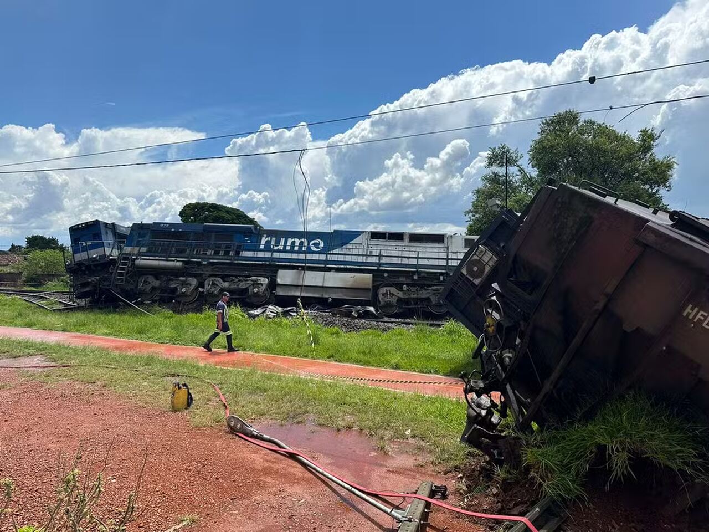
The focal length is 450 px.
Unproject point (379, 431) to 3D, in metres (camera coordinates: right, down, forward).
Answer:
(0.30, 1.98, 5.37)

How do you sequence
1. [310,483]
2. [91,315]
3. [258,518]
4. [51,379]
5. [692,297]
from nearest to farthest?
[692,297] → [258,518] → [310,483] → [51,379] → [91,315]

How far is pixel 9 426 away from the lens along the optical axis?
474cm

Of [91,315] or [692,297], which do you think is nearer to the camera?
[692,297]

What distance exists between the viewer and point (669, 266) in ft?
9.62

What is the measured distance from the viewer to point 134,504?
3.21 m

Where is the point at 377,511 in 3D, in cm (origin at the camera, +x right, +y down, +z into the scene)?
(18, 196, 358)

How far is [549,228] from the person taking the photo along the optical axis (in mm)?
3994

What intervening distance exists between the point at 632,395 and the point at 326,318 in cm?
1421

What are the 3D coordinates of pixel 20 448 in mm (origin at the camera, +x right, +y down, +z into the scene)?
(-3097, 1691, 4148)

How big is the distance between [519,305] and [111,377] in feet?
20.6

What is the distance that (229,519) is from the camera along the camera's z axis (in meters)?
3.26

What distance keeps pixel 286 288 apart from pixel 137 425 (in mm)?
14969

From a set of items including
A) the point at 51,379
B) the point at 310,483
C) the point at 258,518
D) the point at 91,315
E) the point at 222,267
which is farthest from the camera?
the point at 222,267

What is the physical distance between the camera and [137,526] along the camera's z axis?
3037 millimetres

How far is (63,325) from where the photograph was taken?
50.0ft

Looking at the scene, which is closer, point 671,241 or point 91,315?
point 671,241

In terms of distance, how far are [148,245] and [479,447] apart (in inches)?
818

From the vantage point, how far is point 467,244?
19672mm

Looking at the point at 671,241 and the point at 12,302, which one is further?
the point at 12,302

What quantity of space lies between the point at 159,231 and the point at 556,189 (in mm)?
20854

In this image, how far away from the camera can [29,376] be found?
23.3ft

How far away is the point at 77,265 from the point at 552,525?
22.8m
